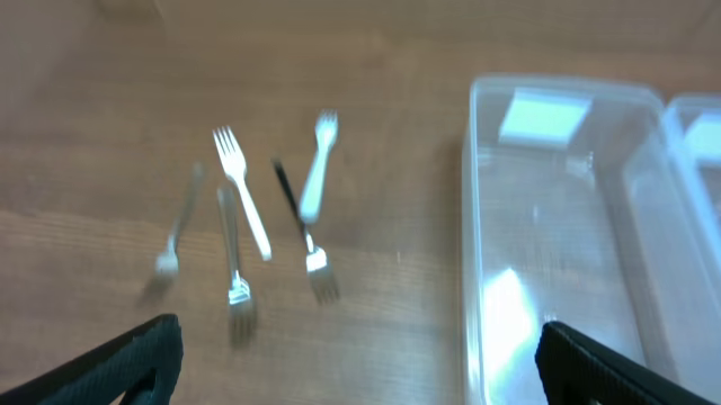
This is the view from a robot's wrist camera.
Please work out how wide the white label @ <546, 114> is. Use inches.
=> 3.3 in
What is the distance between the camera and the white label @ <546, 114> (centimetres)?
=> 39.9 cm
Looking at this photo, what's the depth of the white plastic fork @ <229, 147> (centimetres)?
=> 46.1 cm
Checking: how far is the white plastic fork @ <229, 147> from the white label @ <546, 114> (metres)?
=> 0.376 m
